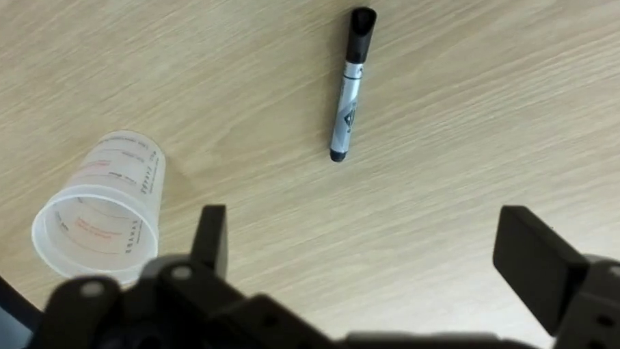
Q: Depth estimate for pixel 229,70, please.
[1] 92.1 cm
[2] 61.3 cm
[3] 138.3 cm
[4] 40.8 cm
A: [4]
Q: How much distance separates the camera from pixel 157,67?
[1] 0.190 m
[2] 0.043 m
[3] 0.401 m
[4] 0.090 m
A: [3]
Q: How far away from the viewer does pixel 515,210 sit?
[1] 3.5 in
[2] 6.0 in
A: [2]
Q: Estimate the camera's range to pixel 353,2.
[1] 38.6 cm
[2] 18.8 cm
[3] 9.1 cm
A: [1]
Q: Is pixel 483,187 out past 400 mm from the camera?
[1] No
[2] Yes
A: [2]
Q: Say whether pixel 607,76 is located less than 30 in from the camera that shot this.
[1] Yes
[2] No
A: [1]
